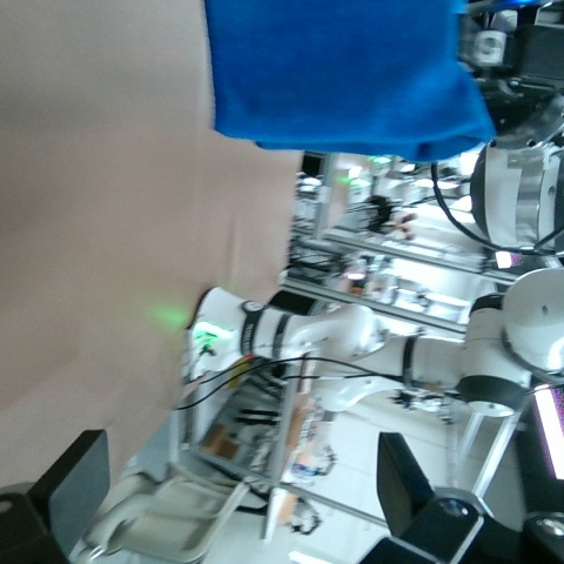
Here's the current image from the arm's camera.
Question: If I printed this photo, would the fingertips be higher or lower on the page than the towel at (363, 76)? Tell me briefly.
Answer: The fingertips are lower in the photo.

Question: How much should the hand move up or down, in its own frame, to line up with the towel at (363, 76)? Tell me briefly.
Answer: 167 mm up relative to the gripper axis.

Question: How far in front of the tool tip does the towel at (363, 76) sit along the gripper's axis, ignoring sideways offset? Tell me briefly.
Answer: Roughly 92 mm.

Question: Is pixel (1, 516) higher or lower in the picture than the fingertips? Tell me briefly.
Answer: In the picture, pixel (1, 516) appears lower than the fingertips.

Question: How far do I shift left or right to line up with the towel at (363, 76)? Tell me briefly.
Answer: Best guess: 59 mm to the right.

